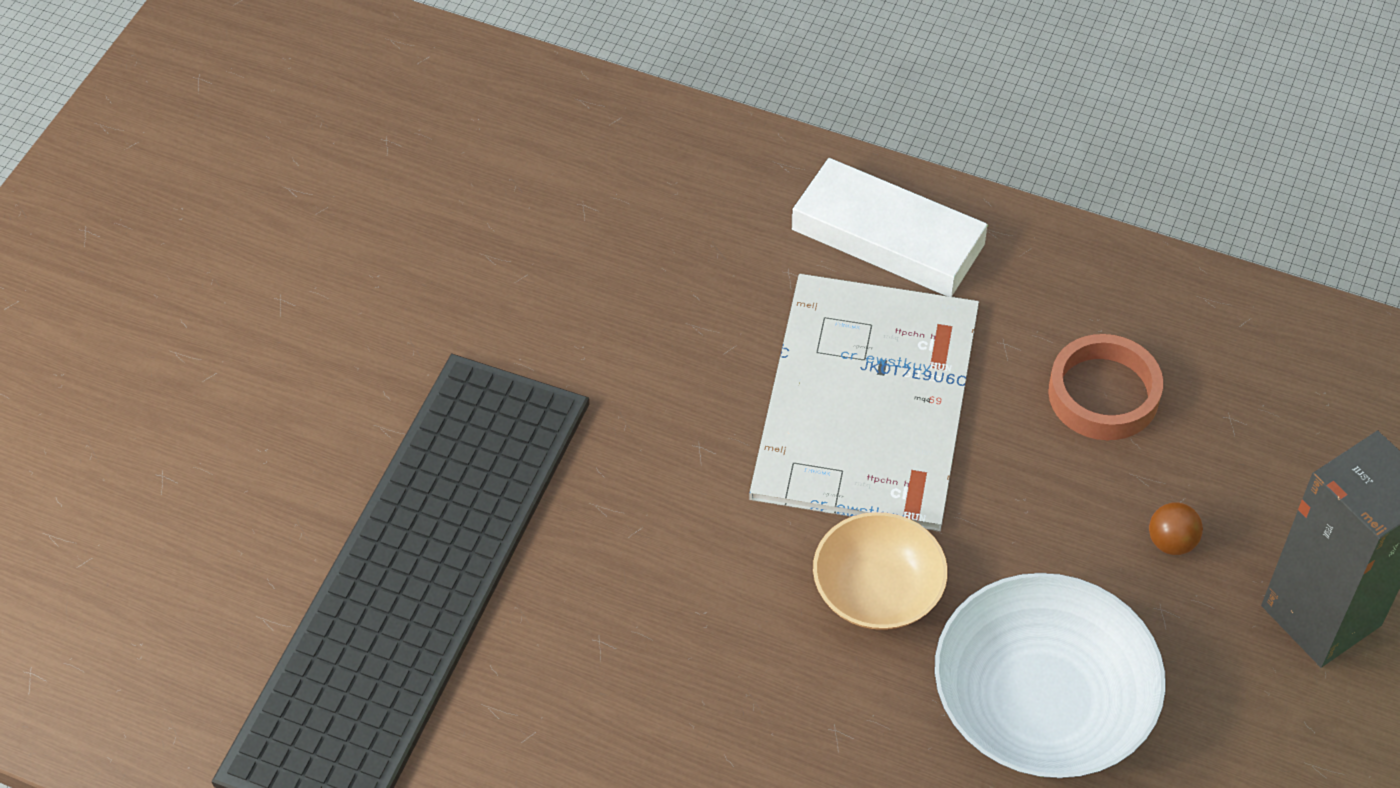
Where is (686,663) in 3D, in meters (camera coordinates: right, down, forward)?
(-0.011, 0.214, 1.809)

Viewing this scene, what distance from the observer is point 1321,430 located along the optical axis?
1.93 metres

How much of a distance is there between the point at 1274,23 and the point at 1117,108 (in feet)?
0.94

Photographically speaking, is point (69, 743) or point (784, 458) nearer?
point (69, 743)

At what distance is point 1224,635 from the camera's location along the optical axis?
181.9 cm

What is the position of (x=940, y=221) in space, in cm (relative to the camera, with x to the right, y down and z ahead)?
(21.4, -15.4, 202.6)

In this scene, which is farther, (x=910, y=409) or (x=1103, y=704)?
(x=910, y=409)

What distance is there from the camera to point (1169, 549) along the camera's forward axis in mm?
1839

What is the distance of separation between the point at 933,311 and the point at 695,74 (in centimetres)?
126.5

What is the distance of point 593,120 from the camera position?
7.020ft

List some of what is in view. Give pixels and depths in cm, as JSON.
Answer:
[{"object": "box", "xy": [889, 227], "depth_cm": 202.3}, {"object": "bowl", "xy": [1050, 675], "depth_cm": 179.5}]

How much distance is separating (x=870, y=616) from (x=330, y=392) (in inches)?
20.05

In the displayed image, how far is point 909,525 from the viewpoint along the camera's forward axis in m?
1.85

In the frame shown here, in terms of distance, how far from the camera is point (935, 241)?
2.01 meters

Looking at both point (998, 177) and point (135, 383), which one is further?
point (998, 177)

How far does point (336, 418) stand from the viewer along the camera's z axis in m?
1.95

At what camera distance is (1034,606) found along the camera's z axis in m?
1.81

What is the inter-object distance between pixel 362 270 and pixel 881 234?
46.5 cm
